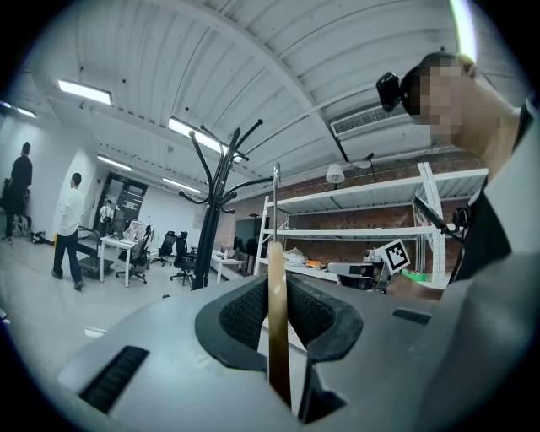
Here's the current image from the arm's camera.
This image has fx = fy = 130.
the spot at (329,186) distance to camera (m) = 2.0
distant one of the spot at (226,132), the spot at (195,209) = spot at (195,209)
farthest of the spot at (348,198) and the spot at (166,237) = spot at (166,237)
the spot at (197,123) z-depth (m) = 1.6
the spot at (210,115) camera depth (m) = 1.5
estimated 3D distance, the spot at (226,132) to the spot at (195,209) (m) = 4.0
